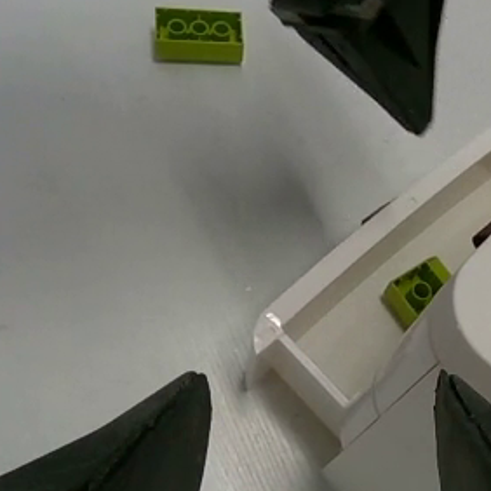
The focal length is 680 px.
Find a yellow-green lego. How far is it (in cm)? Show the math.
Position in the image: (410, 295)
Edge pixels: (392, 313), (441, 263)
Apparent size = √((441 − 392)² + (313 − 263)²) = 70 px
Physical size ≈ 4.6 cm
Depth = focal length × physical size ÷ apparent size = 680 × 4.6 ÷ 70 = 44.7 cm
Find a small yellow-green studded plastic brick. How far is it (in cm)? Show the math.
Position in the image: (188, 35)
Edge pixels: (154, 34), (242, 38)
Apparent size = √((242 − 154)² + (38 − 34)²) = 88 px
Physical size ≈ 6.6 cm
Depth = focal length × physical size ÷ apparent size = 680 × 6.6 ÷ 88 = 51.0 cm
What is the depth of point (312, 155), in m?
0.505
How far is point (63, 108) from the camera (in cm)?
47.7
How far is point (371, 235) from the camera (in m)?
0.405
